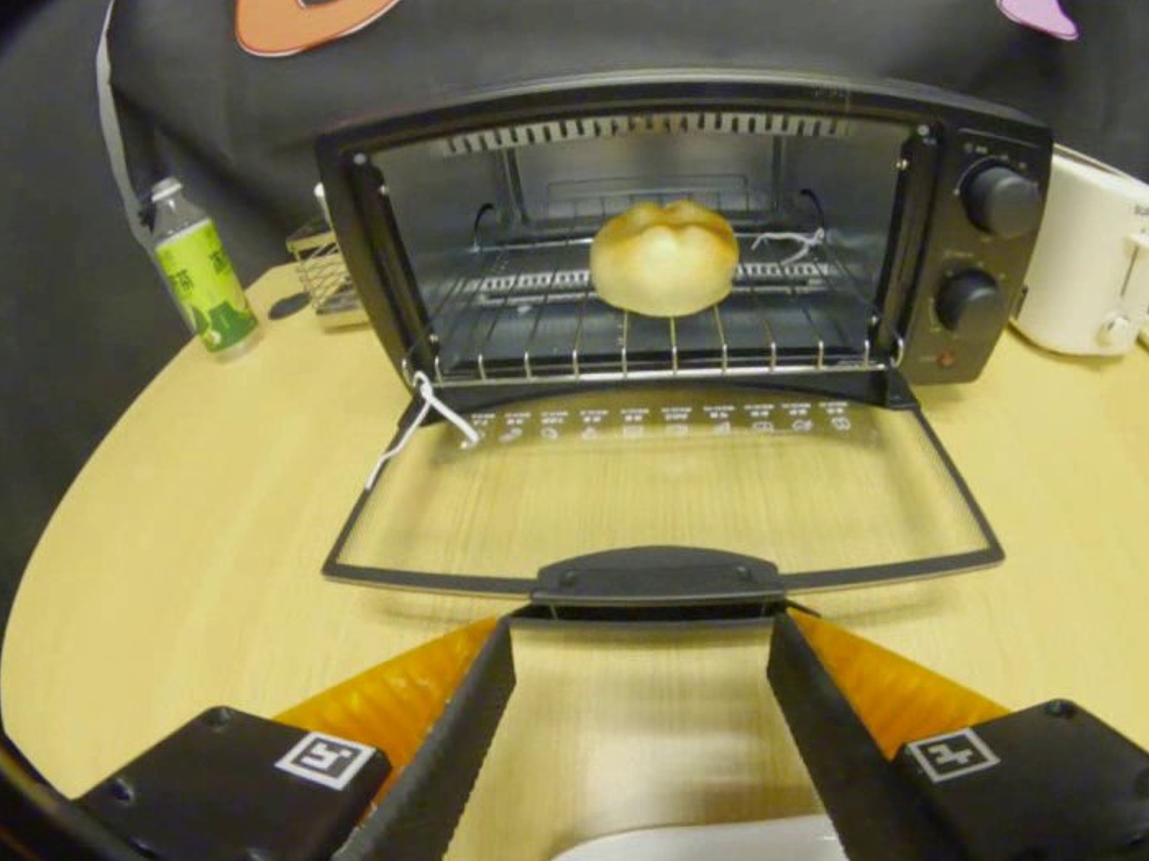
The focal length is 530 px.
If a pan meant to centre the green bottle at <201, 299> went the right way but far too far, which edge of the view would the green bottle at <201, 299> drift toward, right or left? Right
Would the green bottle at <201, 299> survive a crop that discards the left half of the image? No
